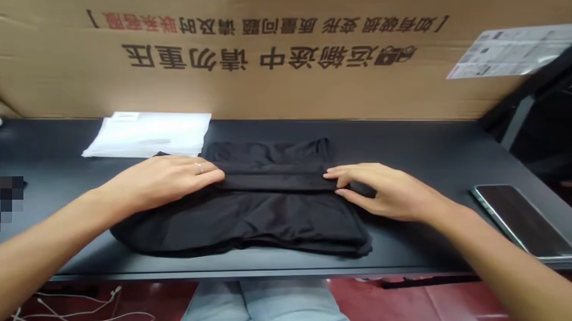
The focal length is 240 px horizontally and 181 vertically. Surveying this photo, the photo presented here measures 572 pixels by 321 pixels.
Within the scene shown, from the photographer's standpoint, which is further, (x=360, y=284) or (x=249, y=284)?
(x=360, y=284)

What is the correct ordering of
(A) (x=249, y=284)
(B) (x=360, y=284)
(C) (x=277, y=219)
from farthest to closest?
(B) (x=360, y=284) > (A) (x=249, y=284) > (C) (x=277, y=219)

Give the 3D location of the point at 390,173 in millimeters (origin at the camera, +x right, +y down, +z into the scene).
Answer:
(133, 24, 335)

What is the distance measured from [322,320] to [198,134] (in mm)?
445

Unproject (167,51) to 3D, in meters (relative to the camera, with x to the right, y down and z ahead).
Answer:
(-0.181, -0.218, 0.359)

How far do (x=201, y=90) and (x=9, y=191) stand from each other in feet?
1.330

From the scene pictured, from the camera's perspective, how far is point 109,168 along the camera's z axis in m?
0.368

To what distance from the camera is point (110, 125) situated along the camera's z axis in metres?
0.432

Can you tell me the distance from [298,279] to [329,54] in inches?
18.87

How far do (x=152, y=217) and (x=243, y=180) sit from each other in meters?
0.146

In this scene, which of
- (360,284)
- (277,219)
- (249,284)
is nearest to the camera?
(277,219)

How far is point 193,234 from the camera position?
0.935 ft

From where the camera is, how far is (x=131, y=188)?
24.7cm

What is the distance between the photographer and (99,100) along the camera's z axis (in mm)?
457

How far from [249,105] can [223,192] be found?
27.4 cm

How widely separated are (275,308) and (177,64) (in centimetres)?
52.5

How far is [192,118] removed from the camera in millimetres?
464

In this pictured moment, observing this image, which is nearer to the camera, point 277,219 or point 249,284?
point 277,219

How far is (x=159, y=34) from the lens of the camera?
33.5 cm

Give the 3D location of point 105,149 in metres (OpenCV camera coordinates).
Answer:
(-0.316, -0.027, 0.387)

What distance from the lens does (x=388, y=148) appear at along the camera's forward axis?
63.6cm

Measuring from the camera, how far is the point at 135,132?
0.419 metres
